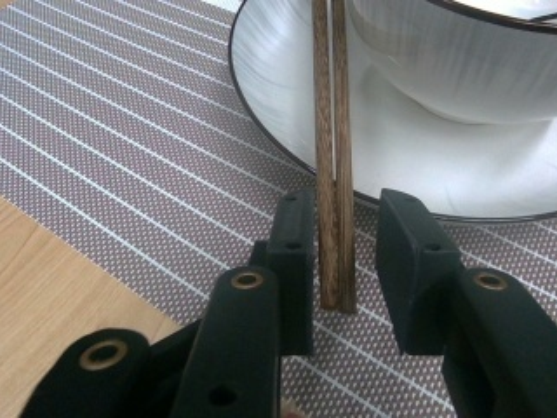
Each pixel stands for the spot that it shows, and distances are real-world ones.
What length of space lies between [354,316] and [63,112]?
0.557ft

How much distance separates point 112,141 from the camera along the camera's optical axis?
181 mm

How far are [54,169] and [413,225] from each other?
16.2cm

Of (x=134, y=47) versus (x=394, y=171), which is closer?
(x=394, y=171)

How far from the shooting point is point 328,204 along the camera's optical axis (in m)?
0.10

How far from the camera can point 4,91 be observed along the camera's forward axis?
8.17 inches

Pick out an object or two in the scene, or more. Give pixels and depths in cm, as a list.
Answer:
- chopsticks [335,157]: 11.1 cm

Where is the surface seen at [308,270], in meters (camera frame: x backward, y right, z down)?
(-0.077, 0.006, 0.013)

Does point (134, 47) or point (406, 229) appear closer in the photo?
point (406, 229)

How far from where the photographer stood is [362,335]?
12.5cm

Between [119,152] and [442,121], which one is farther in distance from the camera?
[119,152]

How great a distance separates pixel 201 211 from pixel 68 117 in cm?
9.1

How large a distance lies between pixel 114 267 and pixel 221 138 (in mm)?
70

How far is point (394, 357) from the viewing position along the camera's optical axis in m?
0.12

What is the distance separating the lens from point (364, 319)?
127 millimetres

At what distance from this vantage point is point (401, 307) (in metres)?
0.08

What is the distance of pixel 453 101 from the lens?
119 millimetres

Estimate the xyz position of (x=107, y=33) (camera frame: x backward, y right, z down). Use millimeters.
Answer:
(-224, -97, -100)
